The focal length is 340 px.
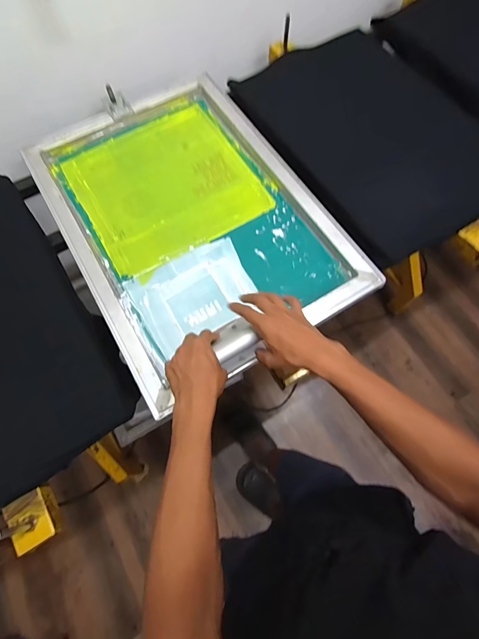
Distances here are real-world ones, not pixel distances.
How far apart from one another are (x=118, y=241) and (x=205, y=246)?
0.576 feet

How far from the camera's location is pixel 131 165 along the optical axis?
0.76 meters

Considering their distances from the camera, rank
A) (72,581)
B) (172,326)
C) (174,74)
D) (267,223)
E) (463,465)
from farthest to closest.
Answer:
(72,581) > (174,74) > (267,223) > (172,326) > (463,465)

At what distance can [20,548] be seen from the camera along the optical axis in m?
0.51

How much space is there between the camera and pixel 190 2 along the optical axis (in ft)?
2.94

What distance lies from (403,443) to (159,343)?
40.6 cm

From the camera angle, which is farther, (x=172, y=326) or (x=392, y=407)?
(x=172, y=326)

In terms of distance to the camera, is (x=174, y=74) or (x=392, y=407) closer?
(x=392, y=407)

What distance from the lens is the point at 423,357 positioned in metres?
1.48

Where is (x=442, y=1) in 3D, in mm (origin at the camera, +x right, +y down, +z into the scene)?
(620, -969, 1031)

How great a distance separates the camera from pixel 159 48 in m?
0.94

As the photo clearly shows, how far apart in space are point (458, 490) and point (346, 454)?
108.6 cm

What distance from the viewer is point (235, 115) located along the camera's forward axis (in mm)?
778

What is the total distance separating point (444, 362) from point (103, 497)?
4.875 feet

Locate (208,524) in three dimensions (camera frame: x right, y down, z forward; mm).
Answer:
(-32, 207, 341)

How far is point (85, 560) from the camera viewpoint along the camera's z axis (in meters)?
1.20

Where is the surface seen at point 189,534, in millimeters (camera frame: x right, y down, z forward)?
(-49, 208, 327)

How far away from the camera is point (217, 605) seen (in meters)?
0.31

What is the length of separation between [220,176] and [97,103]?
44.9 cm

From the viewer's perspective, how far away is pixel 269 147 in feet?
2.42

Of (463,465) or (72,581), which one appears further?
(72,581)

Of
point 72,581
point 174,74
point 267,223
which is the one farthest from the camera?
point 72,581

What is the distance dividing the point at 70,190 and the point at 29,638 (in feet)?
4.72
